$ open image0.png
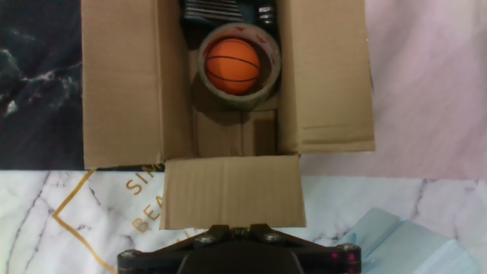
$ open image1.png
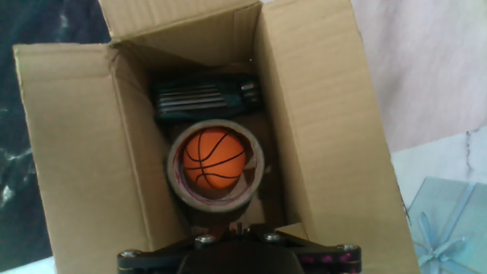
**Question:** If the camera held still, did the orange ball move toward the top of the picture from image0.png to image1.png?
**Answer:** no

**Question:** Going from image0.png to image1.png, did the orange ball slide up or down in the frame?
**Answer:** down

